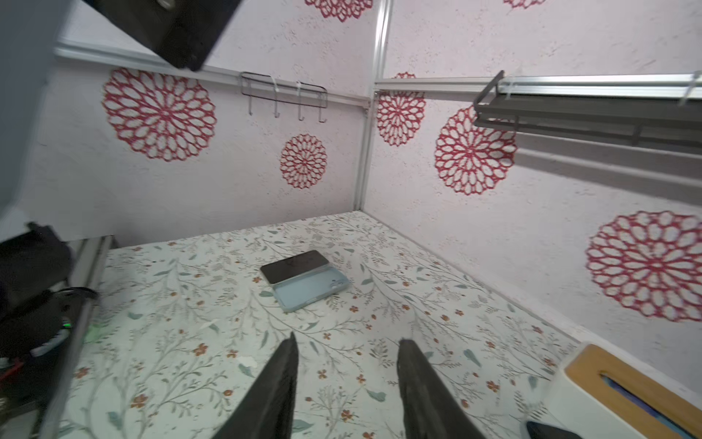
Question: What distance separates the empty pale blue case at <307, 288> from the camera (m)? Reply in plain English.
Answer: Depth: 0.498 m.

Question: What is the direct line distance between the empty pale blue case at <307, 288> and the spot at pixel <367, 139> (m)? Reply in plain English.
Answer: That's roughly 0.591 m.

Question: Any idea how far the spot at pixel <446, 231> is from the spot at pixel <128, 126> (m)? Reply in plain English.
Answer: Close to 0.817 m.

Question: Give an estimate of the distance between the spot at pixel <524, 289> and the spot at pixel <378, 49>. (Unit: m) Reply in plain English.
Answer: Roughly 0.769 m.

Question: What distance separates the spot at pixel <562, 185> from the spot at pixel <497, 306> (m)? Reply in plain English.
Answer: Close to 0.265 m.

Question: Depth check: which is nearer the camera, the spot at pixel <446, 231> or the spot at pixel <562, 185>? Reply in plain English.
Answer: The spot at pixel <562, 185> is the nearer one.

